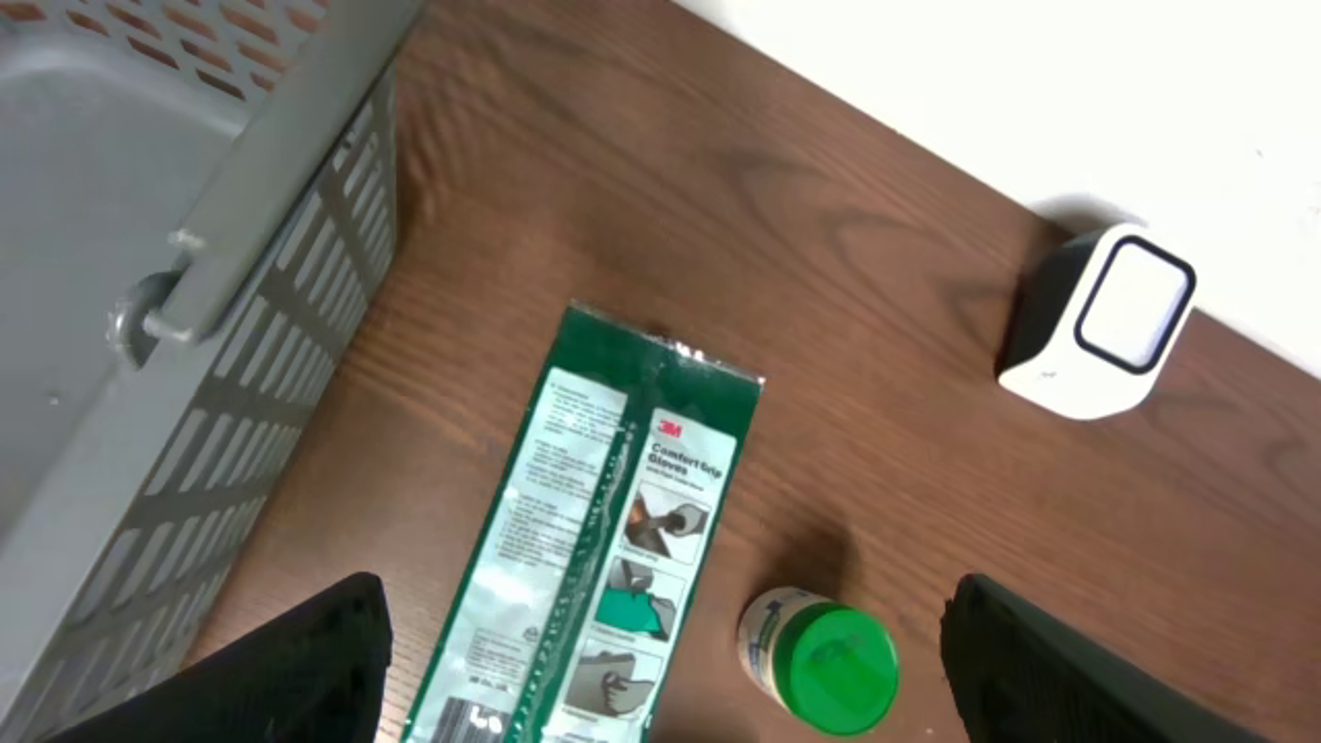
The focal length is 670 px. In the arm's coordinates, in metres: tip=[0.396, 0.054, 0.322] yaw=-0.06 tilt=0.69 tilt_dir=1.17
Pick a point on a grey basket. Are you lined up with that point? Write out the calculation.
Grey basket: at (199, 217)
Spot straight below the gripper: (516, 526)
Gap right in the image ~ -0.084 m
Gap up in the image ~ 0.071 m
Image right, in the arm's axes = (cos(yaw), sin(yaw)) = (cos(-0.06), sin(-0.06)) = (0.998, -0.060)
Image up, in the arm's axes = (-sin(yaw), cos(yaw)) = (0.060, 0.998)
Move = gap right * image right + gap up * image up = -0.084 * (0.998, -0.060) + 0.071 * (0.060, 0.998) = (-0.080, 0.076) m
New position = tip + move = (0.396, 0.054) + (-0.080, 0.076) = (0.316, 0.130) m
Length of the move = sqrt((-0.080)**2 + 0.076**2) = 0.110 m
Lined up (within 0.02 m)? 0.110 >= 0.02, so no
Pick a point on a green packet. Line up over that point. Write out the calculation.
Green packet: at (570, 607)
Spot straight below the gripper: (516, 526)
Gap right in the image ~ 0.034 m
Gap up in the image ~ -0.047 m
Image right, in the arm's axes = (cos(yaw), sin(yaw)) = (cos(-0.06), sin(-0.06)) = (0.998, -0.060)
Image up, in the arm's axes = (-sin(yaw), cos(yaw)) = (0.060, 0.998)
Move = gap right * image right + gap up * image up = 0.034 * (0.998, -0.060) + (-0.047) * (0.060, 0.998) = (0.031, -0.049) m
New position = tip + move = (0.396, 0.054) + (0.031, -0.049) = (0.427, 0.005) m
Length of the move = sqrt(0.031**2 + (-0.049)**2) = 0.058 m
Already lined up (within 0.02 m)? 0.058 >= 0.02, so no
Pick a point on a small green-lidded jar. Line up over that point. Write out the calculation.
Small green-lidded jar: at (818, 657)
Spot straight below the gripper: (516, 526)
Gap right in the image ~ 0.157 m
Gap up in the image ~ -0.066 m
Image right, in the arm's axes = (cos(yaw), sin(yaw)) = (cos(-0.06), sin(-0.06)) = (0.998, -0.060)
Image up, in the arm's axes = (-sin(yaw), cos(yaw)) = (0.060, 0.998)
Move = gap right * image right + gap up * image up = 0.157 * (0.998, -0.060) + (-0.066) * (0.060, 0.998) = (0.153, -0.075) m
New position = tip + move = (0.396, 0.054) + (0.153, -0.075) = (0.549, -0.021) m
Length of the move = sqrt(0.153**2 + (-0.075)**2) = 0.170 m
Already lined up (within 0.02 m)? 0.170 >= 0.02, so no
